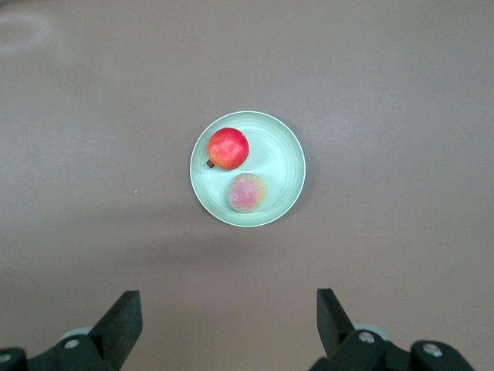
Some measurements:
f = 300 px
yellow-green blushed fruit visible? Yes
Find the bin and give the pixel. I can't see the bin here.
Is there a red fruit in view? Yes
